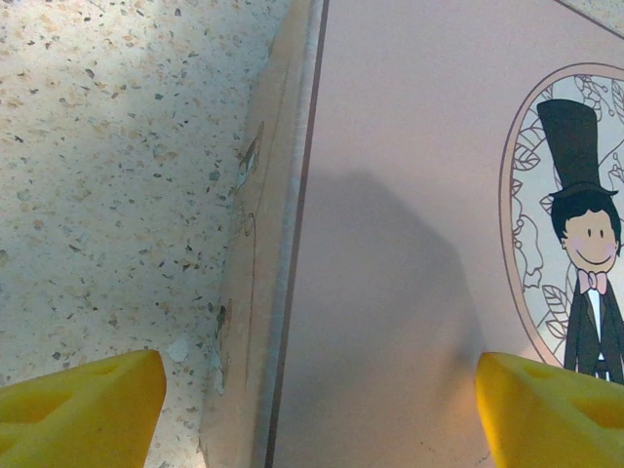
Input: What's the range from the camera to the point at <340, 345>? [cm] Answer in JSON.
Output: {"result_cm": 8.1}
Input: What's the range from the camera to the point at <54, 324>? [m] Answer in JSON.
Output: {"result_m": 0.131}
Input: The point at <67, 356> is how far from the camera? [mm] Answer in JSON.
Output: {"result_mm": 131}
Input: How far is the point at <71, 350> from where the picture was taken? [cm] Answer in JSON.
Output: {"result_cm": 13.2}
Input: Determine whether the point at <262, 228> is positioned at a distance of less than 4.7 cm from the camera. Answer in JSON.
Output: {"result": false}
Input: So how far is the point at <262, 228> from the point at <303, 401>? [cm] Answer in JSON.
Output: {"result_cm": 4.4}
